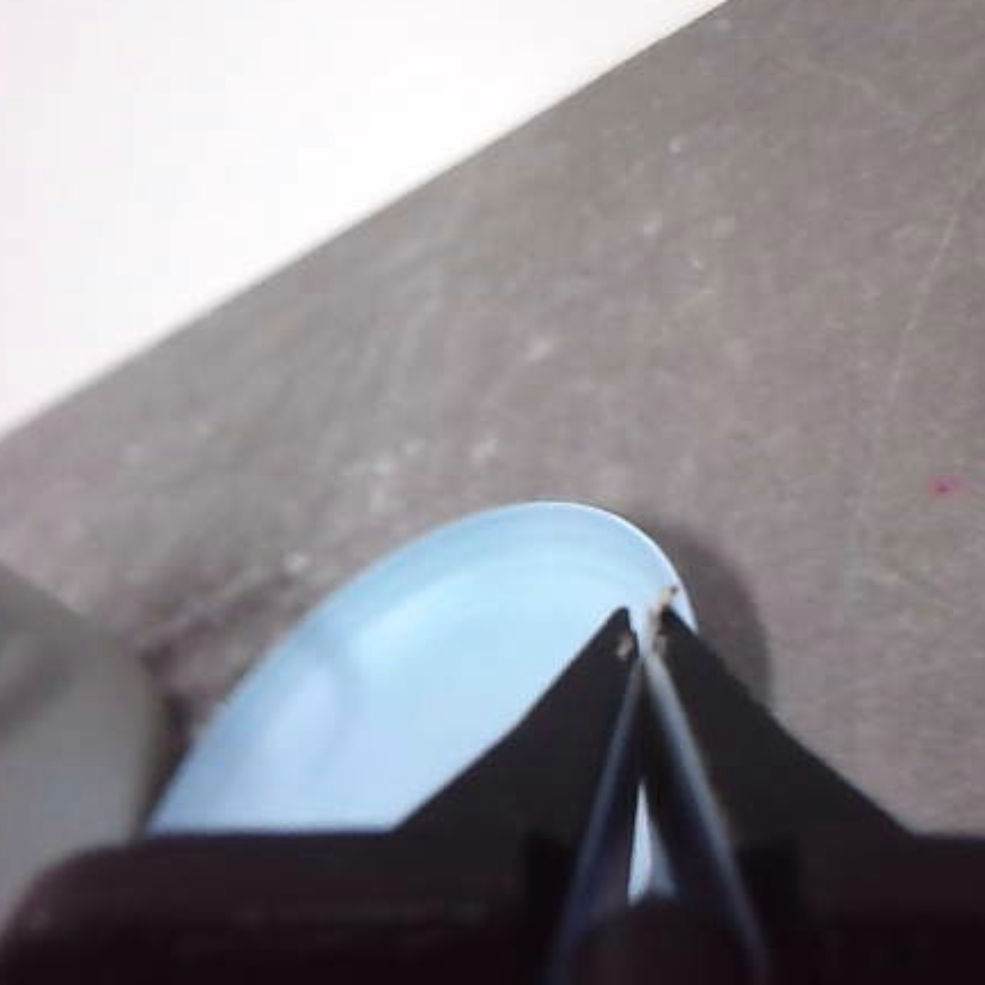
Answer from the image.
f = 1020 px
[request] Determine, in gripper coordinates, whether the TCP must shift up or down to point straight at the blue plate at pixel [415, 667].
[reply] Down
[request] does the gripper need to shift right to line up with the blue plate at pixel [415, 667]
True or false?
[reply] False
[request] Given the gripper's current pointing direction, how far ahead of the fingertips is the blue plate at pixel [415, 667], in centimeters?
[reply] Roughly 18.4 centimeters
